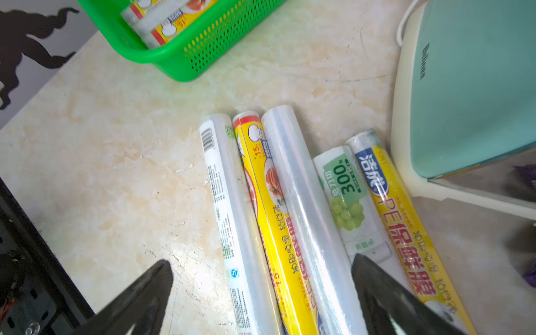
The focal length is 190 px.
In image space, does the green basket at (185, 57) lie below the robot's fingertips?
Nope.
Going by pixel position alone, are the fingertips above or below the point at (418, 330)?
In the frame, the fingertips are above the point at (418, 330).
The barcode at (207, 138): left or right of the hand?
Left.
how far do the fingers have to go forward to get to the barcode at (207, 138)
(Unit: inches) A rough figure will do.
7 inches.
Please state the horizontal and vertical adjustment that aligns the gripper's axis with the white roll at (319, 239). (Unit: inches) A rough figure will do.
The sideways and vertical offset from the gripper's axis to the white roll at (319, 239) is 2 inches to the right and 3 inches down.
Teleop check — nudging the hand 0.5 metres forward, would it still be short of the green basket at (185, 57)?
Nope.
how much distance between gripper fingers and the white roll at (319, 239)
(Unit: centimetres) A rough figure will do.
13 centimetres.
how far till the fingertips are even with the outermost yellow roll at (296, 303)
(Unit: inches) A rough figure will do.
2 inches.
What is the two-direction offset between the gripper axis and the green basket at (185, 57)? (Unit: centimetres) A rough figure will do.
It's 11 centimetres to the left and 9 centimetres up.
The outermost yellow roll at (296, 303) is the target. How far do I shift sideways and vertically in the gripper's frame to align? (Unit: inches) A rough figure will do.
Right by 1 inch / down by 5 inches.
